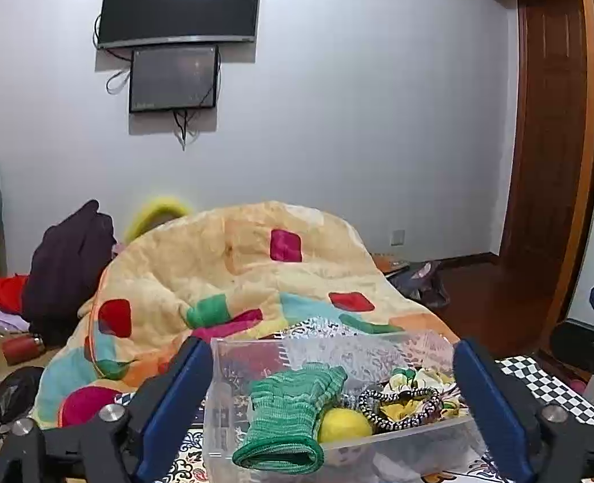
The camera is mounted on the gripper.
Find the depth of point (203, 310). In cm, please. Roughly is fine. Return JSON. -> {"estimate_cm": 70}
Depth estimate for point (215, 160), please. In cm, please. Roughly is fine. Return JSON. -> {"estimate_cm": 157}
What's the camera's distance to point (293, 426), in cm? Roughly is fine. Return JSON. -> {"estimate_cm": 20}
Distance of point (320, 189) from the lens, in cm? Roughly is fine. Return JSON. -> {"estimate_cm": 177}
